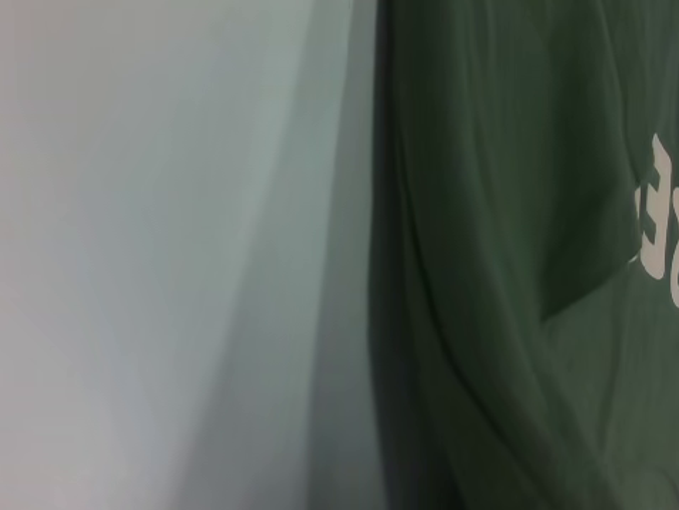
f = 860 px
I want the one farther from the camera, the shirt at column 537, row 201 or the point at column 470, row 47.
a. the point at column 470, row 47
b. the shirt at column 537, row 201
b
